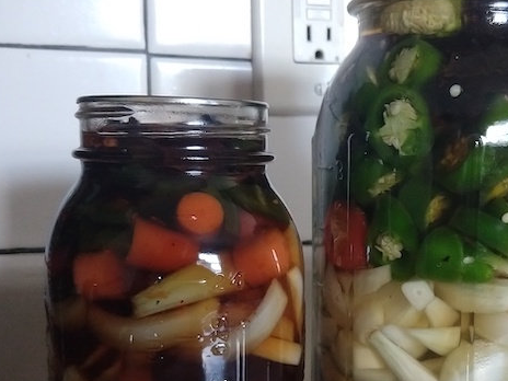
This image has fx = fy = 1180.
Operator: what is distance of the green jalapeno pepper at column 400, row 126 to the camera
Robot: 421 mm
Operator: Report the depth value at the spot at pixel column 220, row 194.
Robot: 417 mm
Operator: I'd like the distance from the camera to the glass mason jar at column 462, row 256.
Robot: 421 mm
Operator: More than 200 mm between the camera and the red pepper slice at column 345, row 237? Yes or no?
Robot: yes
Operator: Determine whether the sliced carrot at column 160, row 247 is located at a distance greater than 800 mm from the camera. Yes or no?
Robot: no
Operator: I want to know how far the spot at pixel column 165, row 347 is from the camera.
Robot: 409 mm
